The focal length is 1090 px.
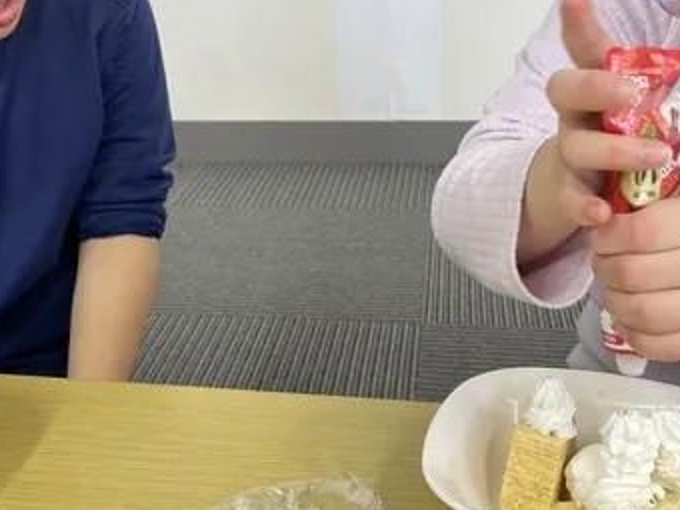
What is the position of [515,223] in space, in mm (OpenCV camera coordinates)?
(110, -21, 696)

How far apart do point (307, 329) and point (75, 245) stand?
884 mm

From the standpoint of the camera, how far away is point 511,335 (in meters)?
1.96

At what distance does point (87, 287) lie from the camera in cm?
110

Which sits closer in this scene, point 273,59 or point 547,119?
point 547,119

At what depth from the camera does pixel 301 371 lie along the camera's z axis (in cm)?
187

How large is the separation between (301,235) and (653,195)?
187cm

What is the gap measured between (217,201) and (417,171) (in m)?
0.51

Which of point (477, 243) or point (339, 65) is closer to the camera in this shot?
point (477, 243)

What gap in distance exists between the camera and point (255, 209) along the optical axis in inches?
101

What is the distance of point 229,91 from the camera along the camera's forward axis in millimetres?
2781

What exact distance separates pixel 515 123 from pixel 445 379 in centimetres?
102

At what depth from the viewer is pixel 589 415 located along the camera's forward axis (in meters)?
0.69

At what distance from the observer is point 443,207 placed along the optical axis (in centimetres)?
77

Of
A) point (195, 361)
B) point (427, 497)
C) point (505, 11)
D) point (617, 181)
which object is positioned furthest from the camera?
point (505, 11)

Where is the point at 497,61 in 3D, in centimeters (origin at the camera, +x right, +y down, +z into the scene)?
(38, -47, 262)

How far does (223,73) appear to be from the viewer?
2.76 metres

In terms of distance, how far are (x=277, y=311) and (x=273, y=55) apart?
0.86m

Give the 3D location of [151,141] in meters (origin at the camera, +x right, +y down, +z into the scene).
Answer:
(-0.20, -0.12, 1.13)

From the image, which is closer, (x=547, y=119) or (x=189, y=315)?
(x=547, y=119)

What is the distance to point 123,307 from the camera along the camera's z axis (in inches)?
43.1

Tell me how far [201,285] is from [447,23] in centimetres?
90

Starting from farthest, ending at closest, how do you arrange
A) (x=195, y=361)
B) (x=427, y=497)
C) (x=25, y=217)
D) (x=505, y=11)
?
(x=505, y=11) > (x=195, y=361) > (x=25, y=217) > (x=427, y=497)
